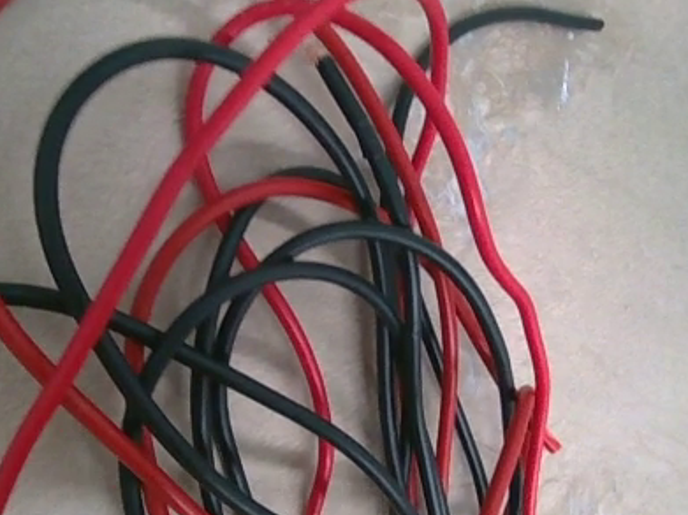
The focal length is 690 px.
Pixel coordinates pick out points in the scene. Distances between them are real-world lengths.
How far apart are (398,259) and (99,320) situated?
5.9 centimetres

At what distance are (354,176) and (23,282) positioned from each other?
6.0cm

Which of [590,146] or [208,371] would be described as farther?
[590,146]

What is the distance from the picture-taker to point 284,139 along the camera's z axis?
0.13 meters

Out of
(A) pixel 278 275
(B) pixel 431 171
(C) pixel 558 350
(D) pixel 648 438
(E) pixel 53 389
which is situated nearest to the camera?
(E) pixel 53 389

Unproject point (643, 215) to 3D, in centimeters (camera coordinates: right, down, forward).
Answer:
(8.7, -1.2, 20.7)

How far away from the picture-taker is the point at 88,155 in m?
0.10

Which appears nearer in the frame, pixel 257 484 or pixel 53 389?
pixel 53 389

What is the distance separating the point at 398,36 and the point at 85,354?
0.09m

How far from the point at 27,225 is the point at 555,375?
0.458 ft

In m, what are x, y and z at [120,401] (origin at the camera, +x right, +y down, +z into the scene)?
(-0.037, 0.024, 0.109)

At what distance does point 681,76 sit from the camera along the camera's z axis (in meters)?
0.21

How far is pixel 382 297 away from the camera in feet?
0.41

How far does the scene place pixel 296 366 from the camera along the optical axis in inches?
5.19

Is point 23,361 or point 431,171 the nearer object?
point 23,361

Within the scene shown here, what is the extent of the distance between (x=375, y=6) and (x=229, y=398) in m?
0.08

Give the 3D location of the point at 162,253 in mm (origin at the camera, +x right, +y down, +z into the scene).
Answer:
(-29, 0, 109)

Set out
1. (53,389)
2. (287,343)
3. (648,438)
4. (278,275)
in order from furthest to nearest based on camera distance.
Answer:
1. (648,438)
2. (287,343)
3. (278,275)
4. (53,389)

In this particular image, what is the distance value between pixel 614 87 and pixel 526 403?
0.10 meters

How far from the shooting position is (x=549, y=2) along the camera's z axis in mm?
173

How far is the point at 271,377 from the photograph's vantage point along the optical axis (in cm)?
12.8

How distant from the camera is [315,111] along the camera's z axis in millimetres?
123

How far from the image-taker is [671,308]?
0.22m
